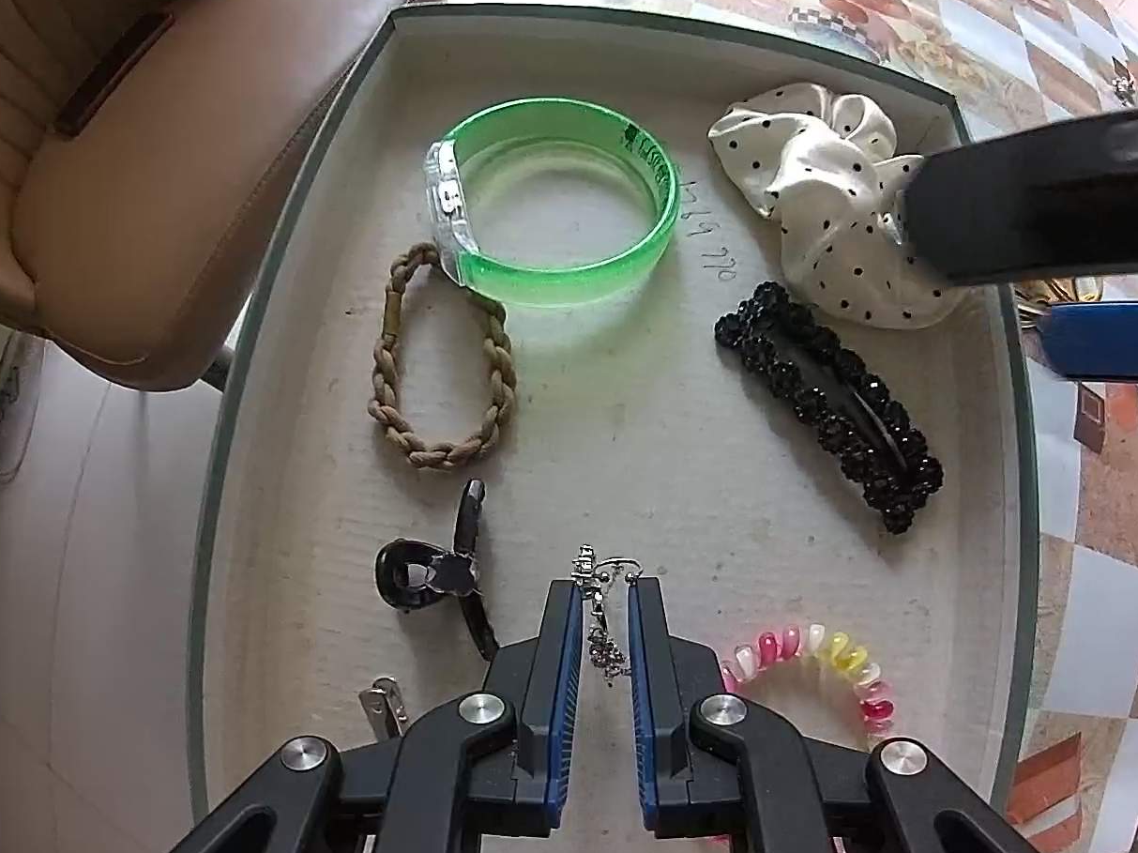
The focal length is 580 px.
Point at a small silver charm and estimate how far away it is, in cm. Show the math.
Pixel: (603, 660)
Edges: (595, 667), (608, 558)
Apparent size = √((608 − 595)² + (667 − 558)²) = 110 px
Real size ≈ 2.9 cm
Depth = focal length × real size ÷ apparent size = 580 × 2.9 ÷ 110 = 15.3 cm
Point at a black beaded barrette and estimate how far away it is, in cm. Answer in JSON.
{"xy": [885, 456], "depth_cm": 15.0}
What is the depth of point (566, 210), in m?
0.17
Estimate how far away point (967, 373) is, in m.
0.16
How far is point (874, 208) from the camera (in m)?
0.14
